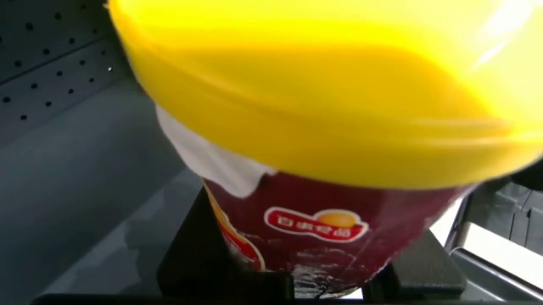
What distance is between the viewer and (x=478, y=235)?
0.369 meters

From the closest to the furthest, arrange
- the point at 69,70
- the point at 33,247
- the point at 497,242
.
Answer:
the point at 33,247 < the point at 69,70 < the point at 497,242

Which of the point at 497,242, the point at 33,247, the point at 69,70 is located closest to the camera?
the point at 33,247

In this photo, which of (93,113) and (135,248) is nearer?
(135,248)

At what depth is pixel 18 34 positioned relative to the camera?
23.8cm

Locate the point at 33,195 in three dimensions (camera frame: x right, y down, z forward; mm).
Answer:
(-206, 35, 238)

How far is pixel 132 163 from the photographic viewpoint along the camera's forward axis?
27.3 cm

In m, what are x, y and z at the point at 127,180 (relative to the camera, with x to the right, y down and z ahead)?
(-0.136, 0.023, 0.261)

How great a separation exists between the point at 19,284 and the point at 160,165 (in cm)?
13.5

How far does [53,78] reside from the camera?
0.275 metres

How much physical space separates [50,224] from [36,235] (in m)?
0.011

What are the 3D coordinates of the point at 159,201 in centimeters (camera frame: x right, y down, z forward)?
(-10.3, 4.2, 25.5)

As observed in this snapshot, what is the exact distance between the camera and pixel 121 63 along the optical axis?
1.078 ft

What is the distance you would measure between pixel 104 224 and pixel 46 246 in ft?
0.139

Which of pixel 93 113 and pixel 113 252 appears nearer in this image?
pixel 113 252

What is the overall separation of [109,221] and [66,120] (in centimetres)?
13.3

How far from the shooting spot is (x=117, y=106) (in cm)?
31.3

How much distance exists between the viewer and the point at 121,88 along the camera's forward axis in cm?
33.0

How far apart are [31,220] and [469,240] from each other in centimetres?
48.5

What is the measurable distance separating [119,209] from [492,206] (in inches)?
19.01

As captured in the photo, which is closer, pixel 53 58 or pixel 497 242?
pixel 53 58

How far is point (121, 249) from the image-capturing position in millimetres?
225

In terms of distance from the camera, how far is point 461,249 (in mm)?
360
